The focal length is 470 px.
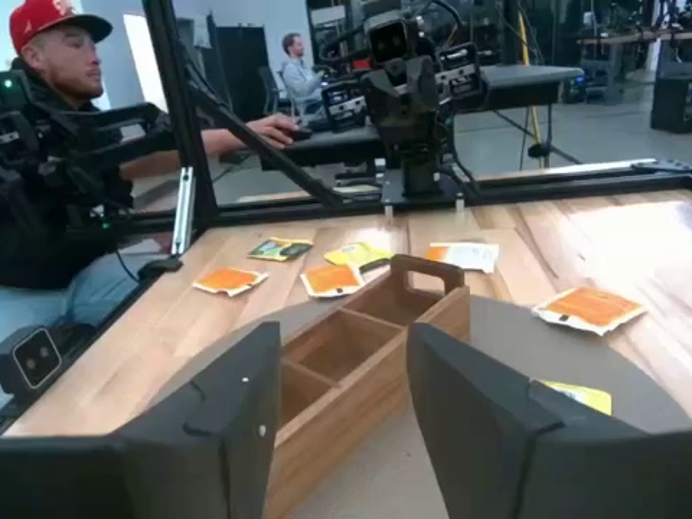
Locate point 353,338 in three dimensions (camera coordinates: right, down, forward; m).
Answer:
(0.005, 0.061, 0.365)

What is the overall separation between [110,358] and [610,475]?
0.474 meters

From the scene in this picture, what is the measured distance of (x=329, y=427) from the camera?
0.285 meters

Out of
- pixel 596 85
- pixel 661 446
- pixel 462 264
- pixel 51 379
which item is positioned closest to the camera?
pixel 661 446

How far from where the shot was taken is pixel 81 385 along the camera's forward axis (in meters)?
0.400

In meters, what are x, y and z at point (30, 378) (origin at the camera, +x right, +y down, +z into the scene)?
(-0.274, 0.104, 0.382)

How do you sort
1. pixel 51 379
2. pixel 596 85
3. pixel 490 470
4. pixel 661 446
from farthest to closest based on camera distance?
1. pixel 596 85
2. pixel 51 379
3. pixel 490 470
4. pixel 661 446

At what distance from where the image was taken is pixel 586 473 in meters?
0.053

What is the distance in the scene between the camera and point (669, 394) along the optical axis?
1.086ft

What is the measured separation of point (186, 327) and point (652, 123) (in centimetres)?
570.0

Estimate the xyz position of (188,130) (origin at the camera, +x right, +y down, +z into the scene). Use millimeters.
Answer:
(-249, -203, 717)

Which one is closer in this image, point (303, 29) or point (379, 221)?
point (379, 221)

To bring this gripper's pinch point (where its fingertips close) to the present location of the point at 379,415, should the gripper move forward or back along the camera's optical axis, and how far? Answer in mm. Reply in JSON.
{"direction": "forward", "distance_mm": 214}

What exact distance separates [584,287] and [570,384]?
0.487 ft

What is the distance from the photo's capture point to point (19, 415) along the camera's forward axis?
36.7 centimetres

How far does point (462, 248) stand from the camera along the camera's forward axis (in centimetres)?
59.2

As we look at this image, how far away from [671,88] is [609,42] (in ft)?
2.477

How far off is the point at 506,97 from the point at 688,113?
442.1 cm

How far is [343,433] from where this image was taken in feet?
0.970

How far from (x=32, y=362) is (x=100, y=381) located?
5.9 centimetres

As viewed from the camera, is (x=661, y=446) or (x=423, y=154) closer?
(x=661, y=446)

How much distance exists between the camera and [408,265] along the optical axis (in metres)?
0.418

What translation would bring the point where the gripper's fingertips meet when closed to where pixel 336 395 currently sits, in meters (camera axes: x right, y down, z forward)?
(-0.007, 0.064, 0.175)

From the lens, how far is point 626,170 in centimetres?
76.1

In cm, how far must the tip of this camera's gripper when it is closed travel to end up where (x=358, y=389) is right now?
20.1

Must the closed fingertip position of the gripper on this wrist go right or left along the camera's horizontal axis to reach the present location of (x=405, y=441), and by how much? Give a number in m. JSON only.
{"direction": "right", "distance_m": 0.038}

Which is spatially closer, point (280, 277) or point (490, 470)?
point (490, 470)
